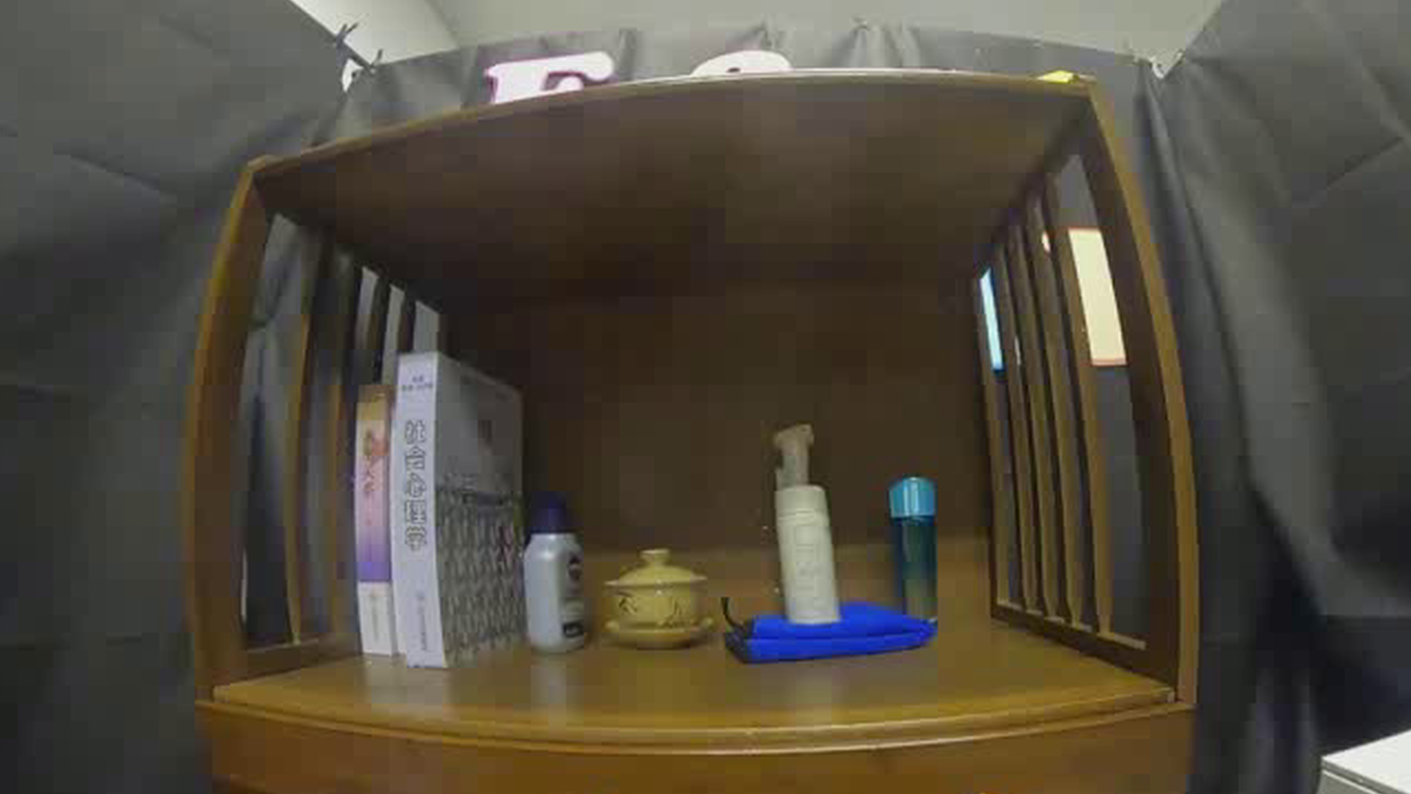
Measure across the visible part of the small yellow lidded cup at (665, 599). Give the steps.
Real size ≈ 8.7 cm
Opposite edges: (602, 599), (713, 599)
Size in pixels = 713 − 602 = 111 px
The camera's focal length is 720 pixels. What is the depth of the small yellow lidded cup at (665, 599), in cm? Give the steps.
Distance from the camera = focal length × real size ÷ size in pixels = 720 × 8.7 ÷ 111 = 56.4 cm
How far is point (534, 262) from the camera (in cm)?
57.0
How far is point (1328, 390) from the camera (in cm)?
88.1
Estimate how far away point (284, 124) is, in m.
1.002
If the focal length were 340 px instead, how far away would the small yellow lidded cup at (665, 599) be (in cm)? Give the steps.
Distance from the camera = focal length × real size ÷ size in pixels = 340 × 8.7 ÷ 111 = 26.6 cm
